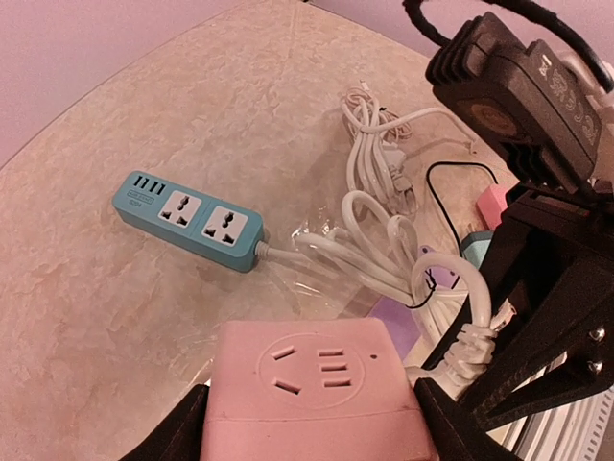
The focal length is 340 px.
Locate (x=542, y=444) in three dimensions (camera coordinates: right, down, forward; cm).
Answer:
(26.2, 23.7, 26.1)

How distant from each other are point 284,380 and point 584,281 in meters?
0.095

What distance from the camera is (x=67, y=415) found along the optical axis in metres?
0.231

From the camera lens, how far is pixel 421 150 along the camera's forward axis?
1.399 feet

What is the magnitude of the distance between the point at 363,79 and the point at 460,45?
1.479 feet

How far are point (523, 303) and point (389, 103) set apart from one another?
403 mm

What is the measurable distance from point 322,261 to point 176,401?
194 millimetres

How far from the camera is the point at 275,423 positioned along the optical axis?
73 mm

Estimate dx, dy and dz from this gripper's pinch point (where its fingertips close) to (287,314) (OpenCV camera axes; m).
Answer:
(-0.020, 0.026, 0.214)

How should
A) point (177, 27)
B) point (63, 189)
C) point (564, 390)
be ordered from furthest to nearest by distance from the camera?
point (177, 27)
point (63, 189)
point (564, 390)

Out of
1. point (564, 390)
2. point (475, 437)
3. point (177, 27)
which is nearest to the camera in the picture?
point (475, 437)

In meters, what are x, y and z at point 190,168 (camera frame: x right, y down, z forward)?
(-0.135, -0.072, 0.370)

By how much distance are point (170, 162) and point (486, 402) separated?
1.250 feet

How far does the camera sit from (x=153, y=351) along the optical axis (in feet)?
0.904

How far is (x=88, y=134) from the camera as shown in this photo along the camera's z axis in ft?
1.245

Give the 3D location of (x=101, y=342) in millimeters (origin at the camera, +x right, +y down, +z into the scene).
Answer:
(-197, 106, 270)

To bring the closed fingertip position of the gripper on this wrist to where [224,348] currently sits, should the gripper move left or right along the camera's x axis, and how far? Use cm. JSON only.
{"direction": "left", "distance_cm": 2.7}

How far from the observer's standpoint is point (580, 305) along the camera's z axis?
0.078m

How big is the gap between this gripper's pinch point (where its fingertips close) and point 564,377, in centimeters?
9.9

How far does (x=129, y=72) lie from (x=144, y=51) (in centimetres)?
5.1

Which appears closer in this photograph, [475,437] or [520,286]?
[475,437]

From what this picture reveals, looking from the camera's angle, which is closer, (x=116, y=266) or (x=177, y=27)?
(x=116, y=266)

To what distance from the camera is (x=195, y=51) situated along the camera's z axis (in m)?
0.479

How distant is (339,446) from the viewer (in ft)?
0.225

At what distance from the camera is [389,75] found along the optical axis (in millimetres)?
499

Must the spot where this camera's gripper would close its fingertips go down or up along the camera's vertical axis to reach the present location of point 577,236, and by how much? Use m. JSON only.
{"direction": "up", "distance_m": 0.049}

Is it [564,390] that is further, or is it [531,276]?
[531,276]
